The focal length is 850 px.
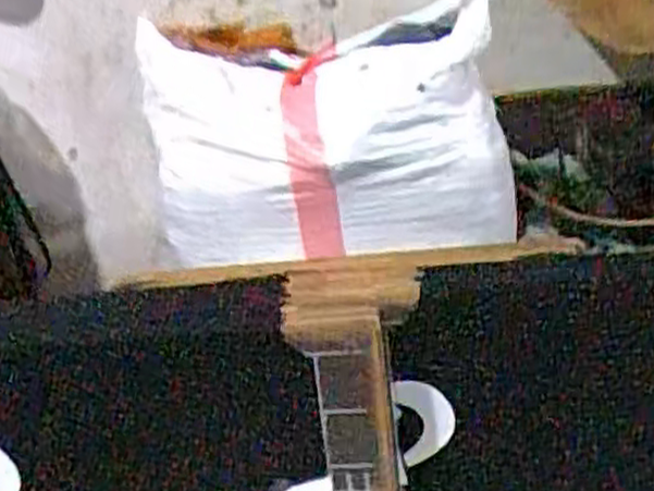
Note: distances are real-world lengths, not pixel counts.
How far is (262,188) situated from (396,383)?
1.231ft

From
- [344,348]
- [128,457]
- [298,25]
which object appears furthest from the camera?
[298,25]

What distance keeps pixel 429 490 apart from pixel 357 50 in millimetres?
764

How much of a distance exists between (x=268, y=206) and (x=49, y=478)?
1.912 feet

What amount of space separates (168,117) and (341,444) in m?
0.61

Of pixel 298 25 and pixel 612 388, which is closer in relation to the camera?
pixel 612 388

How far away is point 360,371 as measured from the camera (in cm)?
129.1

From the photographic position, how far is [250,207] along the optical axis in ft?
4.65

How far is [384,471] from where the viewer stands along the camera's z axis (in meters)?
1.36

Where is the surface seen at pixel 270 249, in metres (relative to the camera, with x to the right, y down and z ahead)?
(-0.095, 0.007, 1.440)

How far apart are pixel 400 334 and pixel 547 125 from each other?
0.57 m

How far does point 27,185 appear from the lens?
7.055ft

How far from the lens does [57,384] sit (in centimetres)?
141.2

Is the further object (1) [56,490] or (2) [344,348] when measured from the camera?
(1) [56,490]

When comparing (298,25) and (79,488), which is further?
(298,25)

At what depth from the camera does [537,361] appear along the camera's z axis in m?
1.38

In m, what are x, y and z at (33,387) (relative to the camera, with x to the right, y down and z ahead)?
(-0.486, 0.234, 1.410)

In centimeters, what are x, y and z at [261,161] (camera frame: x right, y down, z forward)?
(-10.2, -13.1, 134.0)

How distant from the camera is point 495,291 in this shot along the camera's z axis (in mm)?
1341

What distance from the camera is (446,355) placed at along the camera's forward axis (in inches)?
53.50

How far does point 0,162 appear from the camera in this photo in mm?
2126

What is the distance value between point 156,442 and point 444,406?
47.4 cm

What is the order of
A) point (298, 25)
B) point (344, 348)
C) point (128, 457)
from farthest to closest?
point (298, 25)
point (128, 457)
point (344, 348)
